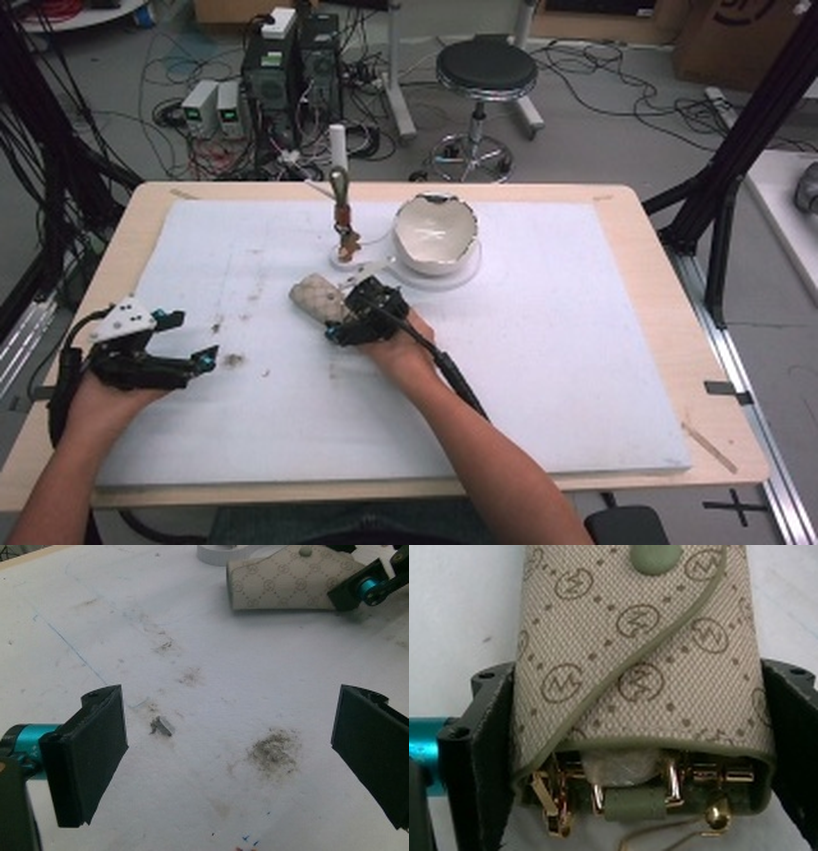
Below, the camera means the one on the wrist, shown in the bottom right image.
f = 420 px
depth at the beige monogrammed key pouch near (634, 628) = 0.082 metres
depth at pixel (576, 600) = 0.087 metres
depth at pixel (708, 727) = 0.076 metres
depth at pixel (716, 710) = 0.077 metres
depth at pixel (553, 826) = 0.091 metres
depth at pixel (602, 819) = 0.099 metres
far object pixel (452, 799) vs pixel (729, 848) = pixel (729, 848)
